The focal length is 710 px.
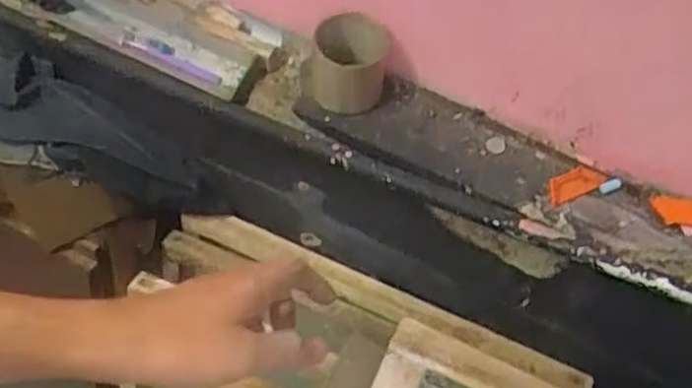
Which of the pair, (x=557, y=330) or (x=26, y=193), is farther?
(x=26, y=193)

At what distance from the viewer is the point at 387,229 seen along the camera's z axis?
3.341ft

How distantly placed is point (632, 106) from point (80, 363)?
64.2 centimetres

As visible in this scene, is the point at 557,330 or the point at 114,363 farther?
the point at 557,330

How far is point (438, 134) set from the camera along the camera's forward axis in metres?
0.863

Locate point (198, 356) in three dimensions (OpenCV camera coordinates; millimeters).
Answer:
(-79, 87, 380)

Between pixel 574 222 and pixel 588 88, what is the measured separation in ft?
0.493

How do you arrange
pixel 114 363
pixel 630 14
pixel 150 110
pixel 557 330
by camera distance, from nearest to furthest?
pixel 114 363 → pixel 630 14 → pixel 557 330 → pixel 150 110

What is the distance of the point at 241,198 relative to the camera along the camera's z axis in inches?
43.19

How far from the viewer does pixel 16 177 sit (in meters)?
1.057

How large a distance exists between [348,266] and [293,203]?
0.127 m

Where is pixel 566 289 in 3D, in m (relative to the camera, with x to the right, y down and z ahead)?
(0.275, 0.119, 0.888)

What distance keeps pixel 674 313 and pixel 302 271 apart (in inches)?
23.10

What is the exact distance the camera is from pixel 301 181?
100.7 cm

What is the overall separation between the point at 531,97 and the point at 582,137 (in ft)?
0.248

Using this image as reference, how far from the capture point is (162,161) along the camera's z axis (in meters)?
1.079

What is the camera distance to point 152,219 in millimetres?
1104

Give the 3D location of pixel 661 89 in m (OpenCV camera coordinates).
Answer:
(0.338, -0.112, 0.760)

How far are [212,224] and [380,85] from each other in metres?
0.412

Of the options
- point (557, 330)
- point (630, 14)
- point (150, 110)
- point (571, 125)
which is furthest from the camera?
point (150, 110)

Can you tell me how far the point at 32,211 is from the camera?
3.586ft

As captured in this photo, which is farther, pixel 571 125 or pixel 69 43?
pixel 69 43

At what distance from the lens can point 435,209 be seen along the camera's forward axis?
87.7 cm
